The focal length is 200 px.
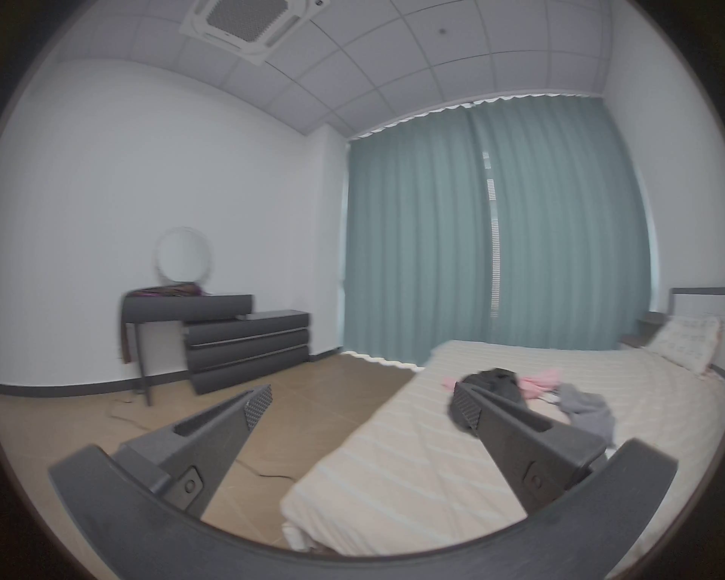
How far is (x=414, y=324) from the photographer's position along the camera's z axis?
1.830 meters

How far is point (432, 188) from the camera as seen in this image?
1.680 m

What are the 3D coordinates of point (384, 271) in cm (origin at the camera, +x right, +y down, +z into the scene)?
(22.8, -18.2, 197.8)

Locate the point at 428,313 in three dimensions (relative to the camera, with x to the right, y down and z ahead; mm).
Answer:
(616, 220, 1760)

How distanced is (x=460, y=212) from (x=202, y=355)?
2339 mm

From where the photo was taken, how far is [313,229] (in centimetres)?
186.8

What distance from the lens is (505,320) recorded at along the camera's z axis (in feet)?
4.556

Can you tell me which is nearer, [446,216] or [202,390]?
[202,390]

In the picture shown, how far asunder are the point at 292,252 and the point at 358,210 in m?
0.876

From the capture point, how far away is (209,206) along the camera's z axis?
133.6 centimetres

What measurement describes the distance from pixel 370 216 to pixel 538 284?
1733mm

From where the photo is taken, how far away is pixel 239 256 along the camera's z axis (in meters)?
1.609

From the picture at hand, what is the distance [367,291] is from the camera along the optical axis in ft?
6.867

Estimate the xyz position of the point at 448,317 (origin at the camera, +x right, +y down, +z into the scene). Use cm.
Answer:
(77.6, 25.2, 165.5)

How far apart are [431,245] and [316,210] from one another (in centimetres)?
116.8

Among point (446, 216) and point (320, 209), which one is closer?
point (446, 216)

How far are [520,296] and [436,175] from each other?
1.329 meters

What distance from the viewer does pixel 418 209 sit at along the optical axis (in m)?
1.775

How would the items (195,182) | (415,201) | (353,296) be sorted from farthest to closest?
(353,296) → (415,201) → (195,182)

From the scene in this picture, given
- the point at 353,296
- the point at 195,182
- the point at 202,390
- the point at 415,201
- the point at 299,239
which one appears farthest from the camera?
the point at 353,296

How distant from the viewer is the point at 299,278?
1976 mm

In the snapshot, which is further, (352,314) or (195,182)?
(352,314)

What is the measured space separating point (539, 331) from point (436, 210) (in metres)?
1.394
